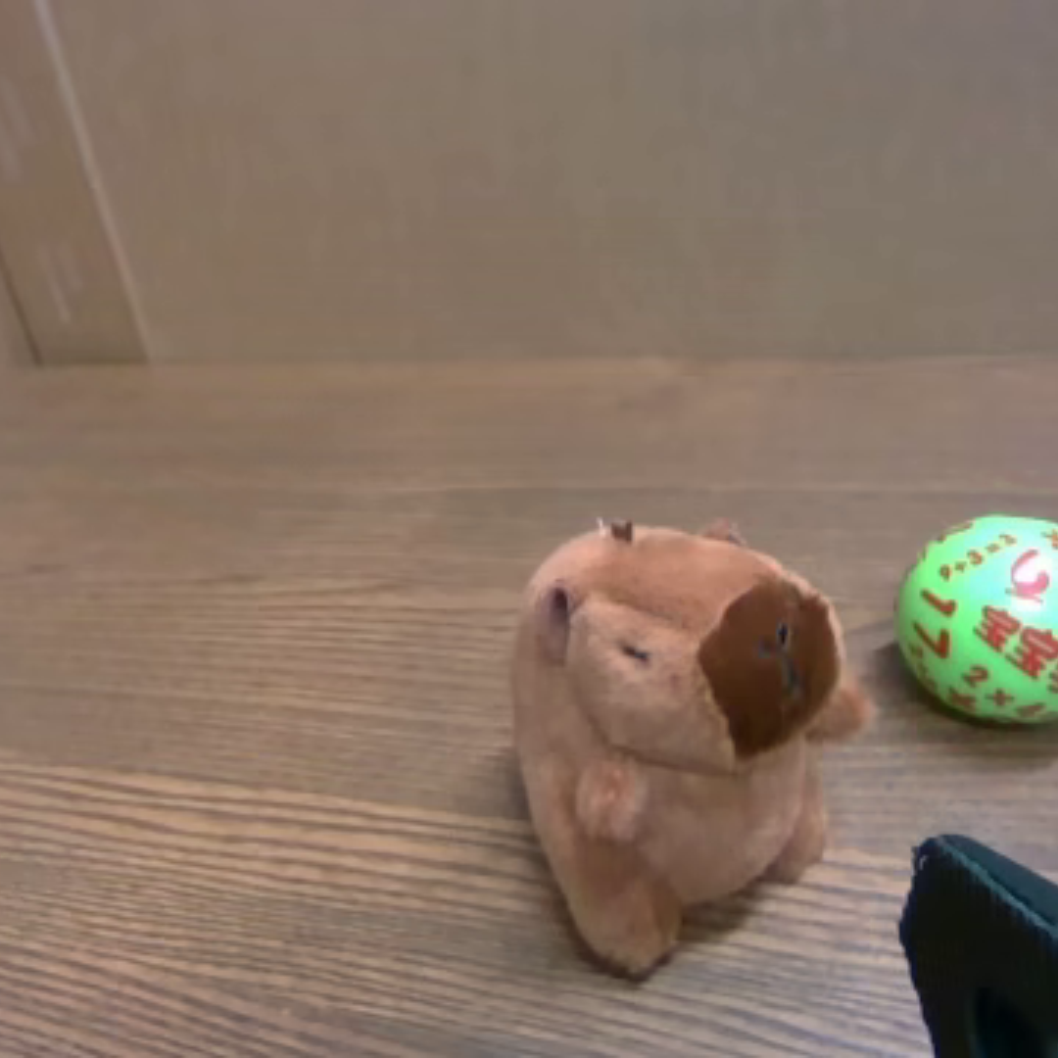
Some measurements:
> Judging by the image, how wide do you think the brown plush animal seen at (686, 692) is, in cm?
about 8.7 centimeters
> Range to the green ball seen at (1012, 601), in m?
about 0.278 meters
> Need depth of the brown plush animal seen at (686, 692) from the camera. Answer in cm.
about 21.0 centimeters
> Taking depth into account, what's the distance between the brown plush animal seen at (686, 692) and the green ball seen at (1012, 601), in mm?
about 132 millimeters
